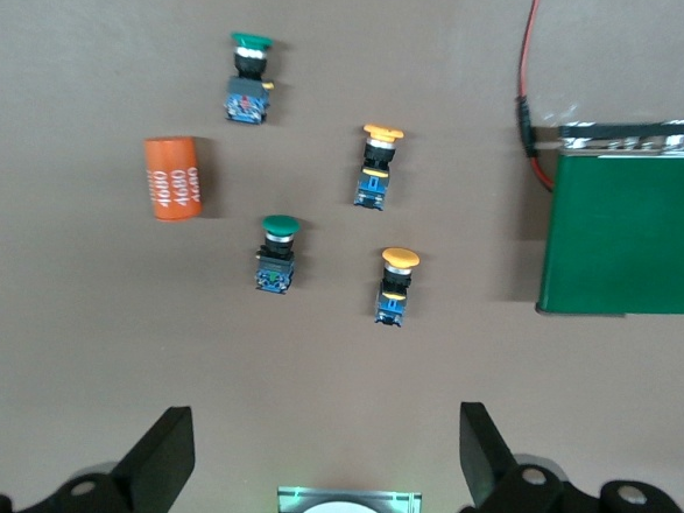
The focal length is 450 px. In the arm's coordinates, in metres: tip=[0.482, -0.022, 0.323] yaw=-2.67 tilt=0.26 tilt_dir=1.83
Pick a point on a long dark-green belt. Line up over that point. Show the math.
Long dark-green belt: pixel (634, 233)
Spot straight below the gripper: (363, 207)
Gap right in the picture ≈ 0.242 m
Gap up in the picture ≈ -0.014 m
Picture right, in the arm's axes = (cos(yaw), sin(yaw)) = (cos(-2.67), sin(-2.67)) = (-0.891, -0.454)
Picture up, in the arm's axes = (-sin(yaw), cos(yaw)) = (0.454, -0.891)
Move = gap right · picture right + gap up · picture up = 0.242 · (-0.891, -0.454) + (-0.014) · (0.454, -0.891) = (-0.222, -0.097) m
New position = tip + move = (0.482, -0.022) + (-0.222, -0.097) = (0.260, -0.119) m
Length of the move = √((-0.222)² + (-0.097)²) = 0.242 m
Already lined up (within 0.02 m)? 0.242 ≥ 0.02, so no
